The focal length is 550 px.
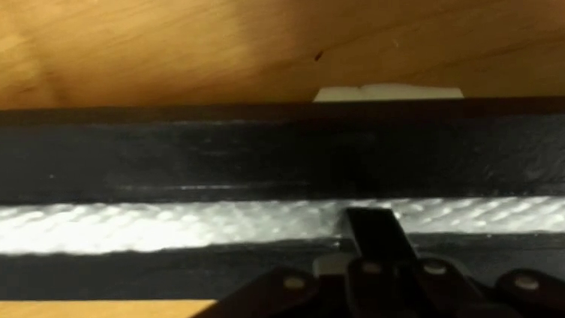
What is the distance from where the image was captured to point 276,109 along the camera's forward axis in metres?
0.17

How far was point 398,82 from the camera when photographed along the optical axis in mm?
208

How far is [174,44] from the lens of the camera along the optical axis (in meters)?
0.20

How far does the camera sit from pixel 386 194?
0.17 m

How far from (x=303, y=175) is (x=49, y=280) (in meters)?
0.09

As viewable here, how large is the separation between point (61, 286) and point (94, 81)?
0.258ft

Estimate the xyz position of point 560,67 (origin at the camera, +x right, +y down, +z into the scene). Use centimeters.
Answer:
(10.1, -3.3, 20.4)

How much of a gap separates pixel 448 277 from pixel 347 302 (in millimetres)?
26

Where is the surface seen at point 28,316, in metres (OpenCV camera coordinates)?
(-0.127, 0.079, 0.269)

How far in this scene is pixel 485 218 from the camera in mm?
169

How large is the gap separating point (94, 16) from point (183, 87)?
0.132 ft

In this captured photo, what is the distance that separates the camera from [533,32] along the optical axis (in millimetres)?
199

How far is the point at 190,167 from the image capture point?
165mm

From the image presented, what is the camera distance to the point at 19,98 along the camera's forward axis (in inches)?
8.53

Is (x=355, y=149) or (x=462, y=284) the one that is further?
(x=355, y=149)

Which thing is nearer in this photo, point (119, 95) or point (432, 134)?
point (432, 134)

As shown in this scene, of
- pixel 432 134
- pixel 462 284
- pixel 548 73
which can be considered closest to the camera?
pixel 462 284
